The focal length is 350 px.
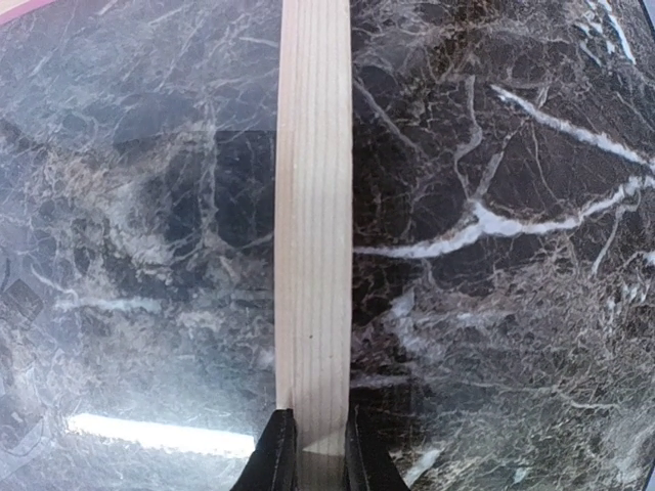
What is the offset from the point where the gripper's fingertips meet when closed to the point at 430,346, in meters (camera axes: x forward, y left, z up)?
(0.010, -0.035, 0.020)

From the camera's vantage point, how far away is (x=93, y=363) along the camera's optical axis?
104 millimetres

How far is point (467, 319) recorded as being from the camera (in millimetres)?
103

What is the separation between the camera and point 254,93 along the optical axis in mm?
102

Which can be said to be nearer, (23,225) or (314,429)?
(314,429)

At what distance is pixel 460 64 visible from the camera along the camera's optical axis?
102 mm

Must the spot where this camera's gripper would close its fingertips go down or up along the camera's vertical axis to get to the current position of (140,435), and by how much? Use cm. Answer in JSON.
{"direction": "down", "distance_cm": 1.8}

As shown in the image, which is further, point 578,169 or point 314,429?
point 578,169

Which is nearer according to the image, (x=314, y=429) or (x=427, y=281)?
(x=314, y=429)

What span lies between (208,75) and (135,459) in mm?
143

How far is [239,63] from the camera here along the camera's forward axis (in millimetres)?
102

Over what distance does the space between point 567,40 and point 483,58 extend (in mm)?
47

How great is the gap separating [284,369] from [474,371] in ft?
0.20

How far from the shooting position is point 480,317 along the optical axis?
0.338 ft

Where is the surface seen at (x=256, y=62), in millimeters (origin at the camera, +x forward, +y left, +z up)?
(102, 20, 59)

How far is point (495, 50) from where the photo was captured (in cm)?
10.1

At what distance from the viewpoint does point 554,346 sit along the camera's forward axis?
103mm

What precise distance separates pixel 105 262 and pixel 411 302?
0.10m

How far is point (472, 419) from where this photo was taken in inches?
4.08

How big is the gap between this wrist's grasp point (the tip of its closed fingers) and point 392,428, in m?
0.03

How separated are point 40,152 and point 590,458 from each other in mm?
264

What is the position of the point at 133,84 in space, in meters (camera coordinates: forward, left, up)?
(0.102, 0.065, 0.057)

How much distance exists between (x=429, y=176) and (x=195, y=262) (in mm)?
76

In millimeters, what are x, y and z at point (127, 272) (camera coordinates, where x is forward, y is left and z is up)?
(104, 63, -9)

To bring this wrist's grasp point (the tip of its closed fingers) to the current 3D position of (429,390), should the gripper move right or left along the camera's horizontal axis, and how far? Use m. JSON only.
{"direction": "right", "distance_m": 0.036}
